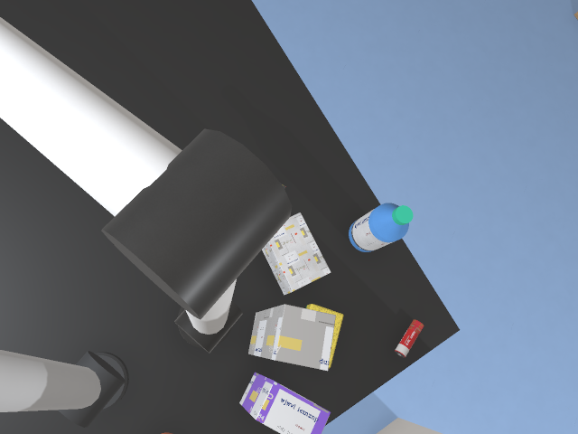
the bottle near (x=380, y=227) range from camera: 79.9 centimetres
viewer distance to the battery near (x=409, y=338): 87.3 centimetres
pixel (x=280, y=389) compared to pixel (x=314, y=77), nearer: Pixel (x=280, y=389)
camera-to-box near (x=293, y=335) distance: 61.1 centimetres
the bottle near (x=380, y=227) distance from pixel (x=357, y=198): 15.2 centimetres
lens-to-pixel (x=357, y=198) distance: 94.0 centimetres
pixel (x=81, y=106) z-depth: 26.3 centimetres
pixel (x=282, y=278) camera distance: 82.1 centimetres
